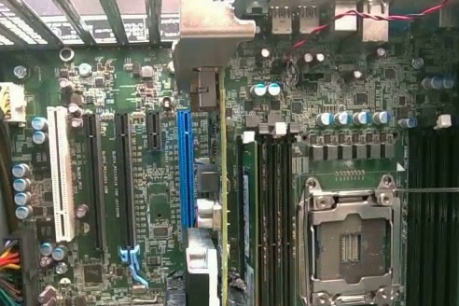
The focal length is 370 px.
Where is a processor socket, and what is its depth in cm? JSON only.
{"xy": [351, 245], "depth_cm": 26.2}
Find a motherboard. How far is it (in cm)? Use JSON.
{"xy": [149, 218], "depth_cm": 25.2}
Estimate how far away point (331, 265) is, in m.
0.261
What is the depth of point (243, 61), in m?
0.247
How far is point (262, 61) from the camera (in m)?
0.247
